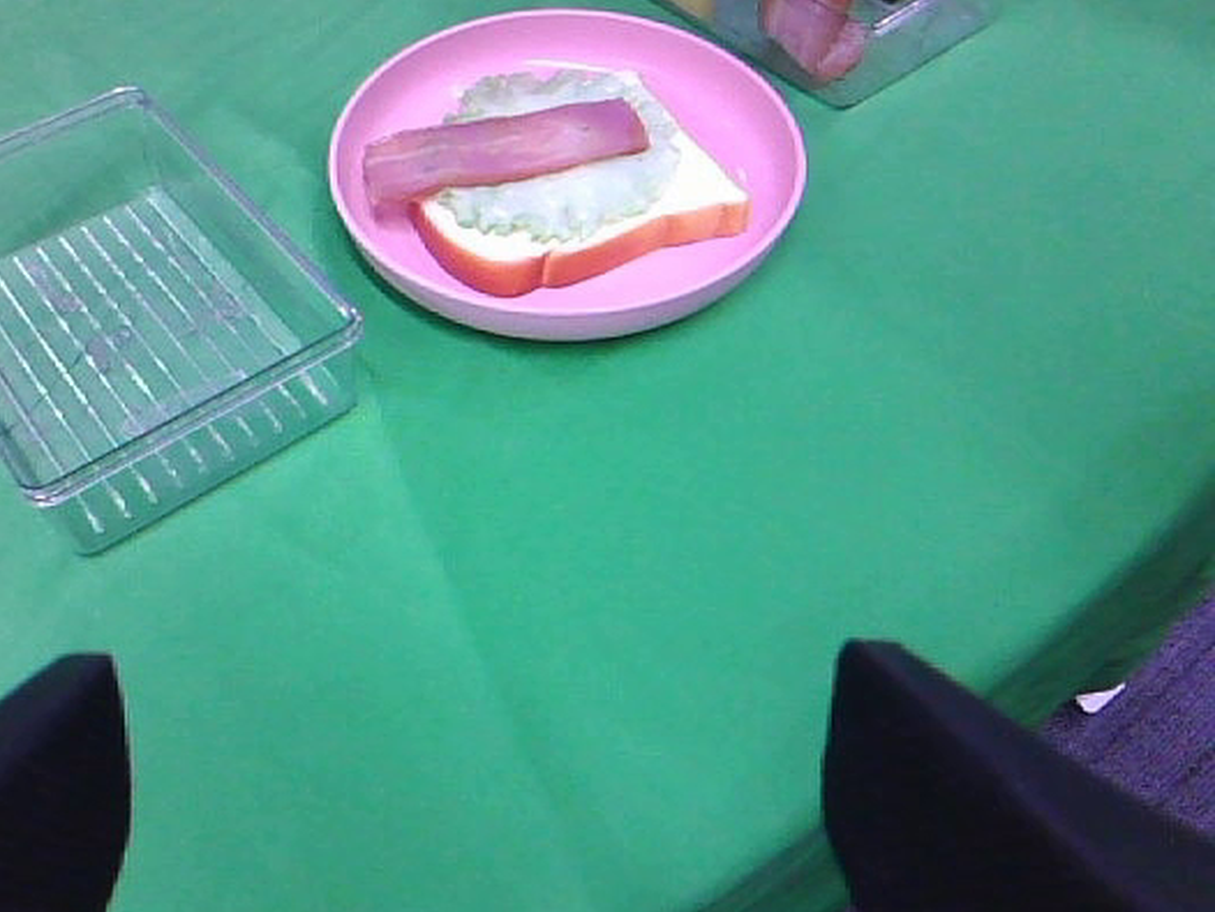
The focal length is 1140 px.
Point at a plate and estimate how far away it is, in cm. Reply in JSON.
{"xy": [731, 109], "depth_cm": 54.2}
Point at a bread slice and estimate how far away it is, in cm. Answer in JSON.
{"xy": [698, 206], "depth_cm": 49.5}
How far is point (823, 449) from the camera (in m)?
0.443
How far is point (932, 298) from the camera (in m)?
0.490
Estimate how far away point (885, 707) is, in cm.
10.6
